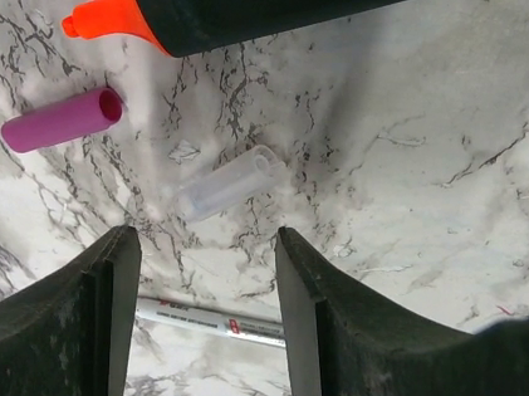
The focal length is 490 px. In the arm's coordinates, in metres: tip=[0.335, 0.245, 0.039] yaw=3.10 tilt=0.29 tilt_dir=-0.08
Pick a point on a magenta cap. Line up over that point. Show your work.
Magenta cap: at (88, 113)
Going straight down, the gripper lands at: (227, 183)
Offset right in the picture ≈ -0.036 m
Offset up in the picture ≈ 0.032 m
Picture right, in the arm's axes = (cos(yaw), sin(yaw)) = (cos(3.10), sin(3.10)) = (-0.999, 0.042)
Picture up, in the arm's axes = (-sin(yaw), cos(yaw)) = (-0.042, -0.999)
Move = offset right × picture right + offset up × picture up = -0.036 × (-0.999, 0.042) + 0.032 × (-0.042, -0.999) = (0.035, -0.033) m
New position = tip + move = (0.335, 0.245) + (0.035, -0.033) = (0.370, 0.212) m
Distance to move = √(0.035² + (-0.033)²) = 0.048 m
Already lined up (within 0.02 m)? 0.048 ≥ 0.02, so no
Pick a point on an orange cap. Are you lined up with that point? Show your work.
Orange cap: at (113, 13)
Going straight down, the gripper lands at: (227, 183)
Offset right in the picture ≈ -0.020 m
Offset up in the picture ≈ 0.068 m
Picture right, in the arm's axes = (cos(yaw), sin(yaw)) = (cos(3.10), sin(3.10)) = (-0.999, 0.042)
Picture up, in the arm's axes = (-sin(yaw), cos(yaw)) = (-0.042, -0.999)
Move = offset right × picture right + offset up × picture up = -0.020 × (-0.999, 0.042) + 0.068 × (-0.042, -0.999) = (0.017, -0.069) m
New position = tip + move = (0.335, 0.245) + (0.017, -0.069) = (0.352, 0.176) m
Distance to move = √(0.017² + (-0.069)²) = 0.071 m
Lined up (within 0.02 m)? 0.071 ≥ 0.02, so no
